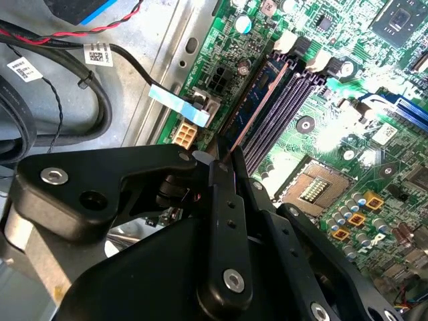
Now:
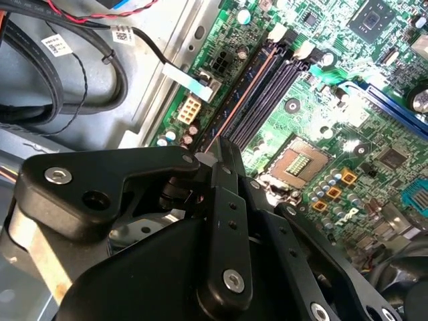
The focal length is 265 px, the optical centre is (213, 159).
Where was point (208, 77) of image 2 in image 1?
[204, 97]
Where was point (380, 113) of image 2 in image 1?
[411, 128]
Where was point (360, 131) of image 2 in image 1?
[387, 149]
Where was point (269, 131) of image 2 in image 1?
[278, 154]
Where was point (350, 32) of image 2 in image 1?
[373, 35]
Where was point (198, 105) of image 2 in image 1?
[193, 131]
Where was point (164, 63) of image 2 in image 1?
[150, 84]
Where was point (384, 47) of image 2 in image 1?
[415, 50]
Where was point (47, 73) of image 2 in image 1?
[11, 104]
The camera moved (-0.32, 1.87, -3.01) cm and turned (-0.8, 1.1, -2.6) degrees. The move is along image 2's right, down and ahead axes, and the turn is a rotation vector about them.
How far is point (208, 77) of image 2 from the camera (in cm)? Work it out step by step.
In image 1: (204, 97)
Lens distortion: small
Without the rotation = (204, 97) rotated by (0.8, -1.1, 2.6) degrees = (202, 93)
Parallax in y = 93 − 77 = 16 px
Pixels from centre = 93 − 159 = -66 px
Depth = (focal length × move down − pixels from centre × move ahead) ÷ parallax = (265 × 1.87 − (-66) × (-3.01)) ÷ 16 = (495.55 − 198.66) ÷ 16 = 296.89 ÷ 16 = 18.6 cm
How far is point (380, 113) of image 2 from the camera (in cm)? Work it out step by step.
In image 1: (411, 128)
Lens distortion: small
Without the rotation = (411, 128) rotated by (0.8, -1.1, 2.6) degrees = (405, 133)
Parallax in x = 405 − 380 = 25 px
Pixels from centre = 405 − 213 = 192 px
Depth = (focal length × move right − pixels from centre × move ahead) ÷ parallax = (265 × (-0.32) − 192 × (-3.01)) ÷ 25 = (-84.8 − (-577.92)) ÷ 25 = 493.12 ÷ 25 = 19.7 cm
